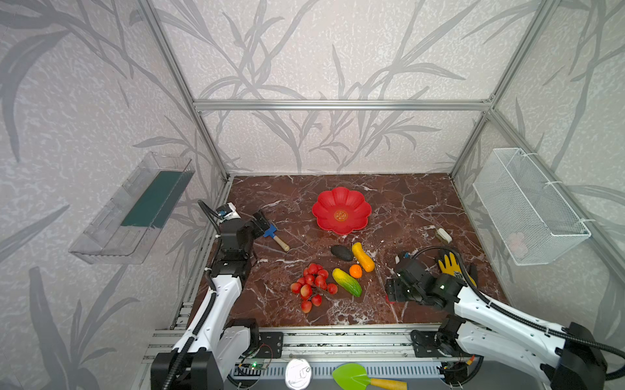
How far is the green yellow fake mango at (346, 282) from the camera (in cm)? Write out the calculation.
Opposite edges: (332, 270), (361, 293)
Physical size ~ 12.8 cm
Size in the image = sqrt((361 - 332)**2 + (293 - 270)**2) = 37 px
Focal length ~ 240 px
Distance from the camera = focal length * physical size / size in the image = 240 * 12.8 / 37 = 83.0 cm
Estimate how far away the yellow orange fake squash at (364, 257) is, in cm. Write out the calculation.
Opposite edges: (354, 243), (373, 271)
Physical size ~ 12.4 cm
Size in the image = sqrt((373 - 354)**2 + (271 - 243)**2) = 34 px
Distance from the camera = focal length * physical size / size in the image = 240 * 12.4 / 34 = 87.5 cm
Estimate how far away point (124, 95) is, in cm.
66.8
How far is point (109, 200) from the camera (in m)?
0.622
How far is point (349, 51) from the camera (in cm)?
83.4
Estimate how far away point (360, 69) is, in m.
0.883
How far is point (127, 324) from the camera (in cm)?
68.2
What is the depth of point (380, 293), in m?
0.863
